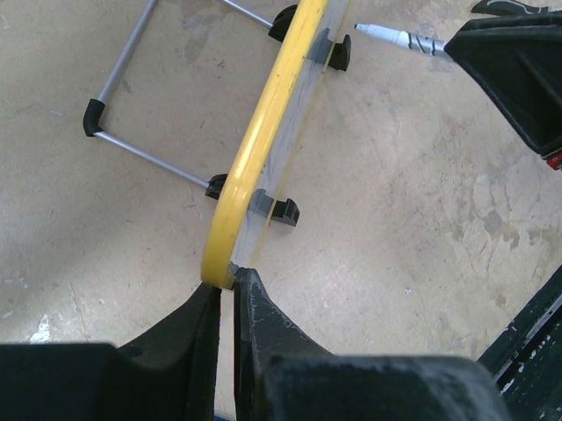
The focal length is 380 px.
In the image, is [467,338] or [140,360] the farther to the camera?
[467,338]

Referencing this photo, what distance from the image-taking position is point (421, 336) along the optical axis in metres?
0.341

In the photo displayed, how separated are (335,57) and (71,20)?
0.211m

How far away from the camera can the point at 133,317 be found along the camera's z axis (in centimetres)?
25.9

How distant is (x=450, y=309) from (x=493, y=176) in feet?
0.470

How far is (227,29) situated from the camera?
311 millimetres

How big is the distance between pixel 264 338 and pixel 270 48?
29.3 cm

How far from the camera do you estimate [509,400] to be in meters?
0.363

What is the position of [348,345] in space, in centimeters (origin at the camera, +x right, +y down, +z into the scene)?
(5.5, 11.2, 31.5)

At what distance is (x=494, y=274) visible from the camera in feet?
1.244

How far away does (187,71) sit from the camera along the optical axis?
0.295m

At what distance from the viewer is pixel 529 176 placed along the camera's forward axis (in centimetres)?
41.1

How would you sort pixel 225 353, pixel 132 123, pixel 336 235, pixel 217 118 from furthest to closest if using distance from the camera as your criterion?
pixel 336 235, pixel 217 118, pixel 132 123, pixel 225 353

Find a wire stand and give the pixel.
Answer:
(140, 154)

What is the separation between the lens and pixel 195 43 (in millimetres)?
300

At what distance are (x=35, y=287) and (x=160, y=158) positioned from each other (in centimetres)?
12.3

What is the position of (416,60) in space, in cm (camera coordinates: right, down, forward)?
(13.1, -14.7, 37.6)

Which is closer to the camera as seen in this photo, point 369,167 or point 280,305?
point 280,305
